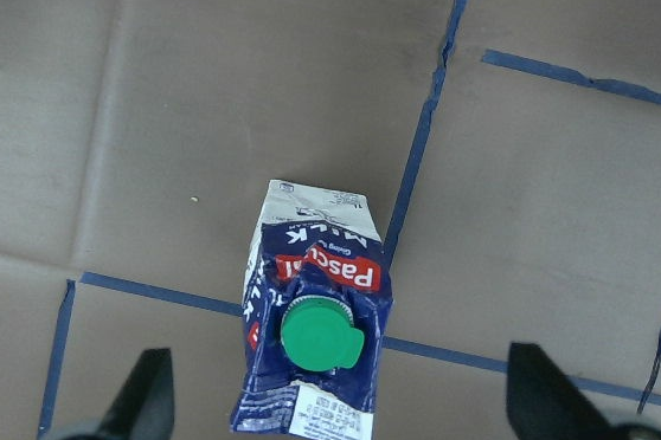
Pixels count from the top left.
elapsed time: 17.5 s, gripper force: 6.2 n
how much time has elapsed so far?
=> 17.5 seconds
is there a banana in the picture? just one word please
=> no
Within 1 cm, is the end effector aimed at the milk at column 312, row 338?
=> no
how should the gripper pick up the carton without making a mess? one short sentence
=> grip it gently by its sides so it doesn't get crushed, and keep off the cap.
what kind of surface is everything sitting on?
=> it's a flat brown surface that looks like cardboard or paper, marked with strips of blue tape.
